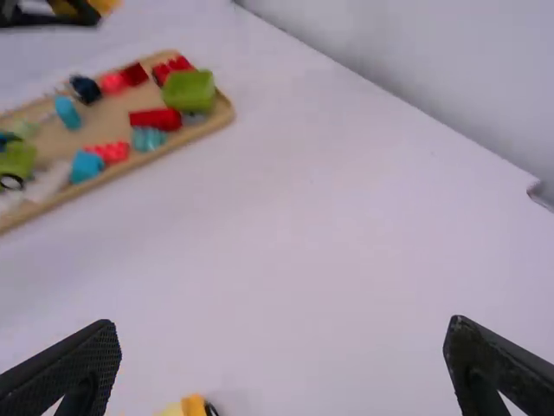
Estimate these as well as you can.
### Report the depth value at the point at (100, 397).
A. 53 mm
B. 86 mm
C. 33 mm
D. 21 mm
B.

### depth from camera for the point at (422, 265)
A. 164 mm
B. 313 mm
B.

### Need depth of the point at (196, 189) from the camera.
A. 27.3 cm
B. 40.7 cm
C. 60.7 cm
B.

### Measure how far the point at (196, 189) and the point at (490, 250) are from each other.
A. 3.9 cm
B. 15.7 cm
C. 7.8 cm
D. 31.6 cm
D.

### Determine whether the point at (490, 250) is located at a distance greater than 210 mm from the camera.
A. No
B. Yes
B.

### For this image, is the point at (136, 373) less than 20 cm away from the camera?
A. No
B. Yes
A.

